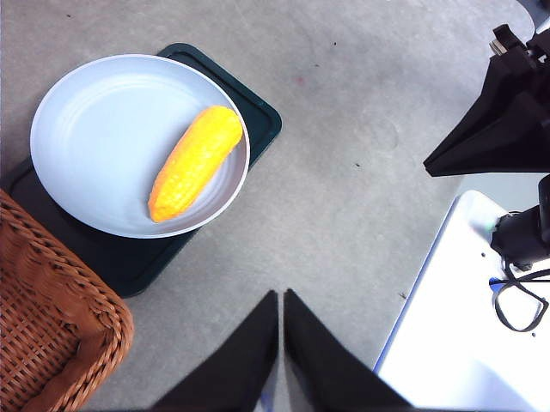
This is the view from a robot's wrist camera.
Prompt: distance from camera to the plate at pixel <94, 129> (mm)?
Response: Maybe 400 mm.

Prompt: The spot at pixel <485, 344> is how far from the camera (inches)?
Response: That's 17.3 in.

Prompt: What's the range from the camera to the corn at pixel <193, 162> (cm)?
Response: Depth: 37.4 cm.

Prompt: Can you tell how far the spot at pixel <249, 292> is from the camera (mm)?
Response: 388 mm, roughly.

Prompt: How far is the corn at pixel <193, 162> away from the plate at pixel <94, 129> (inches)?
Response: Roughly 4.5 in.

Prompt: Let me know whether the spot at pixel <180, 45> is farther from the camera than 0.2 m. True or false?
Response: True.

